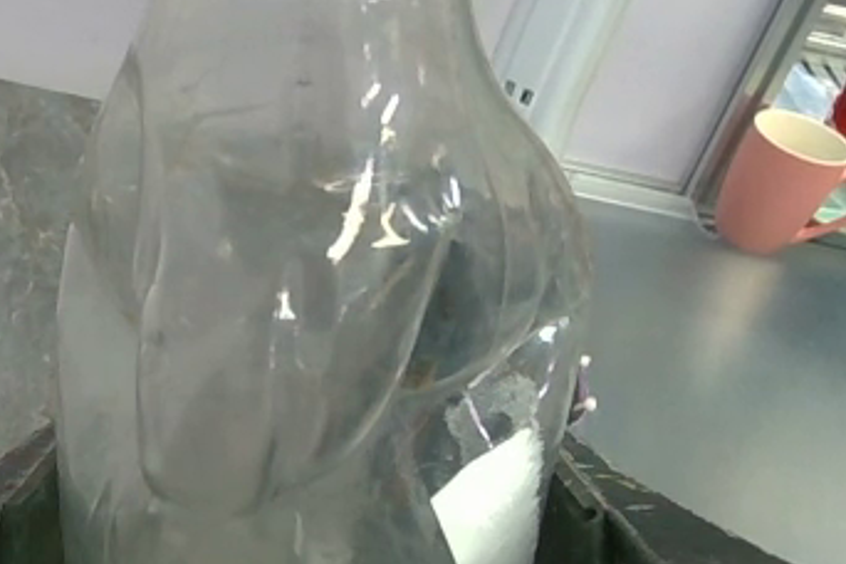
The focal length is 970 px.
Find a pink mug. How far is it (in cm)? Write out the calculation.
Position in the image: (792, 157)
Edge pixels: (769, 254), (831, 130)
Size in pixels = √((831 − 769)² + (254 − 130)²) = 139 px
True size ≈ 11.3 cm
Depth = focal length × true size ÷ size in pixels = 970 × 11.3 ÷ 139 = 78.9 cm
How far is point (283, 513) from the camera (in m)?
0.09
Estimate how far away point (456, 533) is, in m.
0.09
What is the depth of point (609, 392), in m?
0.67
